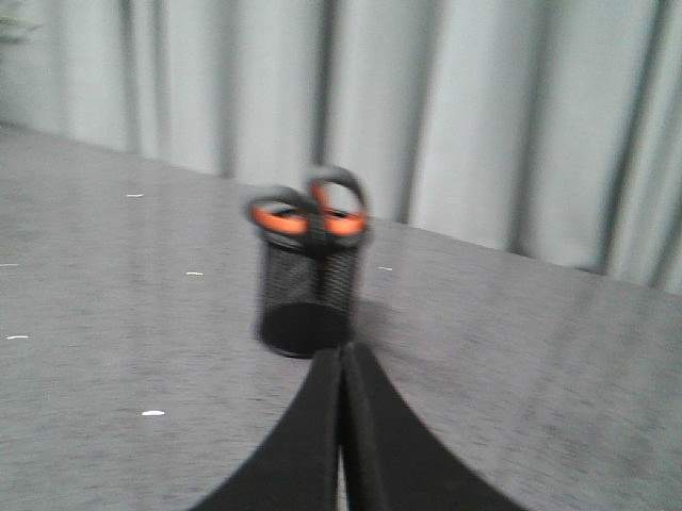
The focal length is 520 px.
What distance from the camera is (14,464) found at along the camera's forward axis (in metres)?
0.293

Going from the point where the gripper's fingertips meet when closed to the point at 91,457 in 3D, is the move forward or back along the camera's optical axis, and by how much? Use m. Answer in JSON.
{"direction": "forward", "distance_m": 0.186}

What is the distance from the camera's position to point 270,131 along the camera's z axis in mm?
739

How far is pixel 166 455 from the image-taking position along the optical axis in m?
0.309

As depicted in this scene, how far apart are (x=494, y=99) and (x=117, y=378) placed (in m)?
0.470

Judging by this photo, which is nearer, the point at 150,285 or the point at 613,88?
the point at 150,285

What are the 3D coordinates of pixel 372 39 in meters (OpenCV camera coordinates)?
(0.033, -0.245, 0.629)

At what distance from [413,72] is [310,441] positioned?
62.1cm

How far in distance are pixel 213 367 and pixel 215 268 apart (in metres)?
0.162

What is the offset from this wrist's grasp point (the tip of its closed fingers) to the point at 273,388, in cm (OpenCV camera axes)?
(-5.2, 7.0, 25.4)

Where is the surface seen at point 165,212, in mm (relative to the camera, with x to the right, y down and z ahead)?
(-225, -40, 658)

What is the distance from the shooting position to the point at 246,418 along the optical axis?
1.121 feet

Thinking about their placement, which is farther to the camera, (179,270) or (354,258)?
(179,270)

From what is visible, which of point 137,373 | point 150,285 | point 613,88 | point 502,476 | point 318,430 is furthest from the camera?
point 613,88

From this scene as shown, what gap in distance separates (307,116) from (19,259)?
37.9cm

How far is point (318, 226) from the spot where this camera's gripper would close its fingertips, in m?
0.232

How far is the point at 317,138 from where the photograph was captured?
726 mm

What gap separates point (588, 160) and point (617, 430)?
1.112 feet

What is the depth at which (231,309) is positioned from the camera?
46.3cm

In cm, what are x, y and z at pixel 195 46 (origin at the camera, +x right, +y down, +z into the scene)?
(-21.0, -27.9, 73.9)

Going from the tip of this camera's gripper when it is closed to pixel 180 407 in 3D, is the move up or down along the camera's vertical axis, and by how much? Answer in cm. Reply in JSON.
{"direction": "down", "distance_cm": 7.6}

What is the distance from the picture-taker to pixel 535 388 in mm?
399

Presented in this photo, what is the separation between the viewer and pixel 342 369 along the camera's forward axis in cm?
10.0

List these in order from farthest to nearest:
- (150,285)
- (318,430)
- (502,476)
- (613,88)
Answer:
1. (613,88)
2. (150,285)
3. (502,476)
4. (318,430)

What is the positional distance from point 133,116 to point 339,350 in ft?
2.766

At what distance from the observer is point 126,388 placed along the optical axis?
0.360 m

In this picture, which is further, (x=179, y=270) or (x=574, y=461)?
(x=179, y=270)
